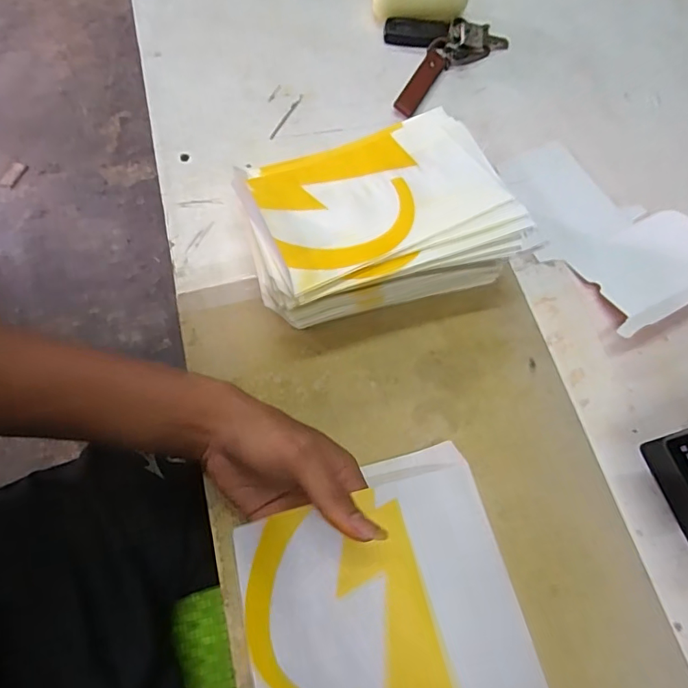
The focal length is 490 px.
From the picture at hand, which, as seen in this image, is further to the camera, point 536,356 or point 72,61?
point 72,61

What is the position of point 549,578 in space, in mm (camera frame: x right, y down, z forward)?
(140, 159, 331)

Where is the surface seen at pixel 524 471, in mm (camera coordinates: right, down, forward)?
(132, 94, 358)

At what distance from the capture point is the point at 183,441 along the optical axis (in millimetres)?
314

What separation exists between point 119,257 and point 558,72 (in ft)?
3.602

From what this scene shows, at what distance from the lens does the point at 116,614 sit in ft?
1.307

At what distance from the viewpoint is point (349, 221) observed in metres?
0.358

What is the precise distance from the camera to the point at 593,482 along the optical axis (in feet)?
1.171

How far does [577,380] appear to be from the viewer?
1.277 feet

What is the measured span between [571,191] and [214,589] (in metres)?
0.539

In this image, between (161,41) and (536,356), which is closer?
(536,356)

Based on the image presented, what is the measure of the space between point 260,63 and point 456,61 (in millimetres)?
207

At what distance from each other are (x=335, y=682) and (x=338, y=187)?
1.077 ft

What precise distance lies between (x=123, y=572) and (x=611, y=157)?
0.600 m

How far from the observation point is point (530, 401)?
1.241ft

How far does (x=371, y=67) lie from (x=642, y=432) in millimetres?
437

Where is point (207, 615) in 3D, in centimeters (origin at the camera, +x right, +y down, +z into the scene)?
(-14.3, 28.4, 50.8)

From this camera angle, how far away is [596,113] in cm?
50.5

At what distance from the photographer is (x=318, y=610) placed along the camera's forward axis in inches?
11.29

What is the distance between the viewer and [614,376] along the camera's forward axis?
391 mm

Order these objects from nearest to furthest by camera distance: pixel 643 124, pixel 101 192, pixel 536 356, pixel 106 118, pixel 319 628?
pixel 319 628 < pixel 536 356 < pixel 643 124 < pixel 101 192 < pixel 106 118

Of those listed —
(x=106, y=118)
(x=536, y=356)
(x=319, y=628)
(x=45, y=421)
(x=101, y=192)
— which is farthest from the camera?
(x=106, y=118)

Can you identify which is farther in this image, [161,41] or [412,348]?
[161,41]
